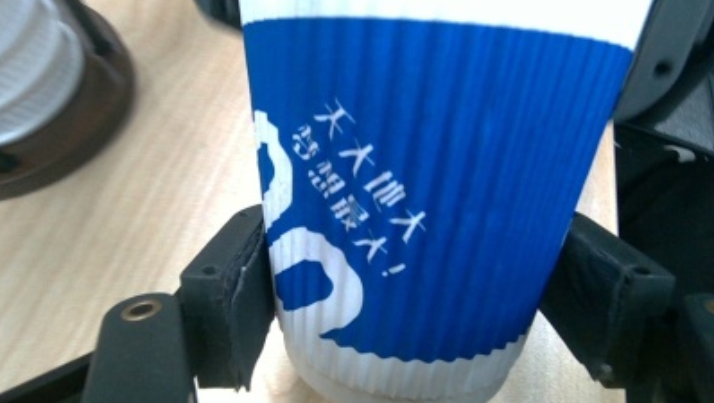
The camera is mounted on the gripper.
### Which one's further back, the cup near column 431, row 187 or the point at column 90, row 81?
the point at column 90, row 81

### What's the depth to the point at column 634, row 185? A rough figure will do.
28 centimetres

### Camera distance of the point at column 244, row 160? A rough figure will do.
17 centimetres

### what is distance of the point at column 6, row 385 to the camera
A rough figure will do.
13 centimetres

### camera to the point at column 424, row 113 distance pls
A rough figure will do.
5 centimetres

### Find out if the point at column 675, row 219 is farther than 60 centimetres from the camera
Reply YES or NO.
NO

